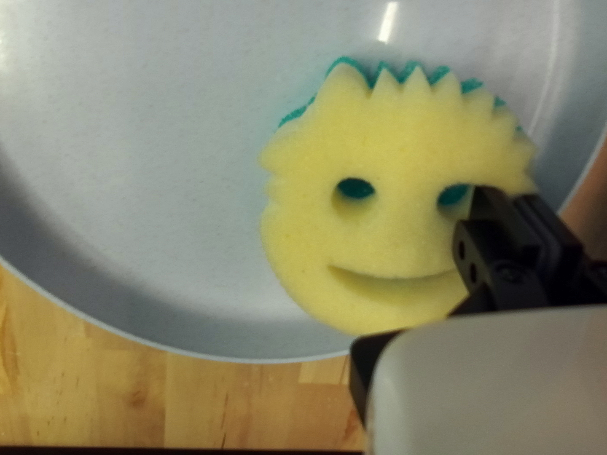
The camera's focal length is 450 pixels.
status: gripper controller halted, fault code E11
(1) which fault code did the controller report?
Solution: The controller reported fault code E11.
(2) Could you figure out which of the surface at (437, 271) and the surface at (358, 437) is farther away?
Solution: The surface at (358, 437).
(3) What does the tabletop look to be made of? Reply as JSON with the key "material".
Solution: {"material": "wood"}
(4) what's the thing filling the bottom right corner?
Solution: part of the robot's gripper
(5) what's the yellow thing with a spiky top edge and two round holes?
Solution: It's a smiley-face sponge.
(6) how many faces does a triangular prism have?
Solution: five faces
